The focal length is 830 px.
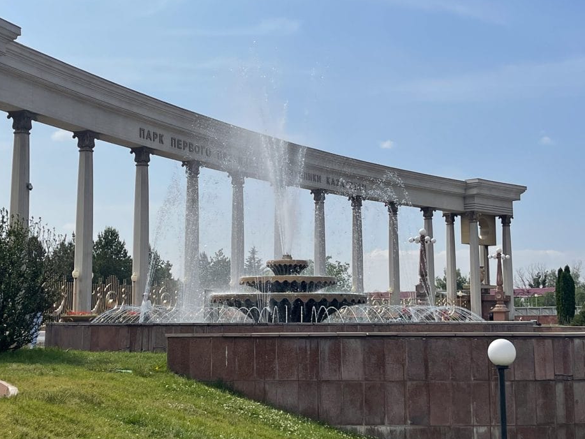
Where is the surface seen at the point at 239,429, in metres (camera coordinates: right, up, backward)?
(-0.71, -2.79, -11.07)

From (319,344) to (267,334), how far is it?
841 millimetres

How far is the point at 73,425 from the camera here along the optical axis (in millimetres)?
9146

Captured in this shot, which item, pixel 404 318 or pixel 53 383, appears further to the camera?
pixel 404 318

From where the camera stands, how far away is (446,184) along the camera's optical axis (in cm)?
5444

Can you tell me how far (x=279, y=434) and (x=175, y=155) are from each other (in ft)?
82.8

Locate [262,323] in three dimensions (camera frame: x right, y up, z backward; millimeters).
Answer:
(-618, -2143, -17072)

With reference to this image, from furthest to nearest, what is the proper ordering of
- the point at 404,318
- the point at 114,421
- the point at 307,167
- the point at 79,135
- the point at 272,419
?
the point at 307,167
the point at 79,135
the point at 404,318
the point at 272,419
the point at 114,421

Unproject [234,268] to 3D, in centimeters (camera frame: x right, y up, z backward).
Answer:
(-267, -227, -3805)

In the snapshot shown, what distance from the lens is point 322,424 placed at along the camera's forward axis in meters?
12.9

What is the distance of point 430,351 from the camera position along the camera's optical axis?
1320 centimetres

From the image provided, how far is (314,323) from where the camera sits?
17236 millimetres

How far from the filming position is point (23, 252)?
16.5 m

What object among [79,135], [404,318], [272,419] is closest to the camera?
[272,419]

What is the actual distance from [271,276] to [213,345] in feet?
24.1

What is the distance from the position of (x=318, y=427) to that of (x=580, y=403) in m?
4.25

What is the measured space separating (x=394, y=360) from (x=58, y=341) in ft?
27.3

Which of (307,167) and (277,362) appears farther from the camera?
(307,167)

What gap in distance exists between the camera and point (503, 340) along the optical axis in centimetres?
1170

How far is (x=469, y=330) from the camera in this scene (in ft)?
59.1

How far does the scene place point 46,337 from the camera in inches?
721

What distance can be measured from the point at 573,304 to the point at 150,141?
27.3 metres

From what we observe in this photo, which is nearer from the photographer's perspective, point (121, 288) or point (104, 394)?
point (104, 394)
